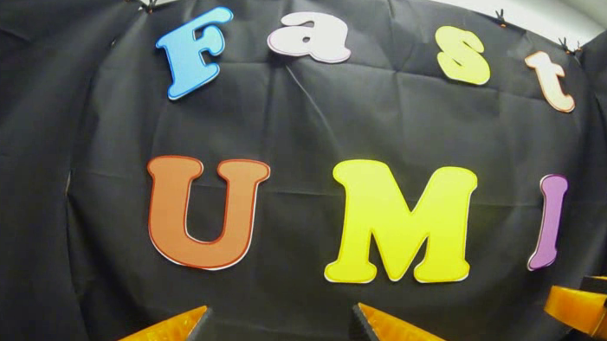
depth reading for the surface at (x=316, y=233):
53.0 centimeters
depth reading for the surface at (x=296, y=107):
59.7 centimeters
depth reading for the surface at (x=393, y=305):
48.4 centimeters
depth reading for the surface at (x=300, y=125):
58.7 centimeters
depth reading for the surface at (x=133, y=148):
58.5 centimeters
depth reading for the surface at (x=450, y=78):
60.3 centimeters
